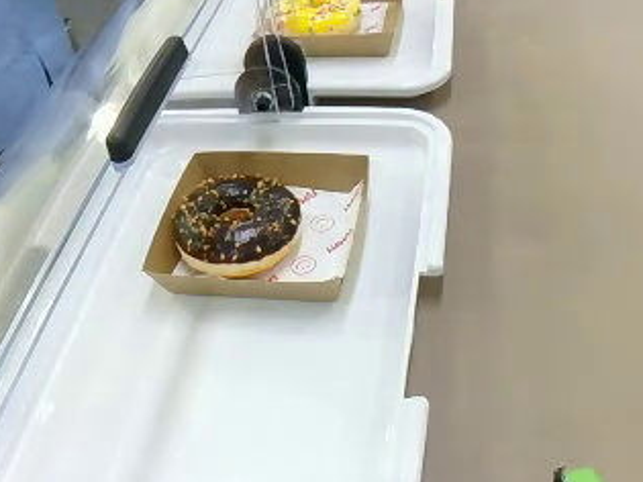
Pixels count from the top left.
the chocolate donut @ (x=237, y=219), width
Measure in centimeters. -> approx. 9 cm
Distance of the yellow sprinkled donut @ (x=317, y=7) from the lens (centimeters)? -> approx. 73 cm
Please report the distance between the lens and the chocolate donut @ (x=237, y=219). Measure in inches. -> approx. 21 in
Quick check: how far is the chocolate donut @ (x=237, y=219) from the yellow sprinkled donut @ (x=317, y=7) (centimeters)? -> approx. 32 cm
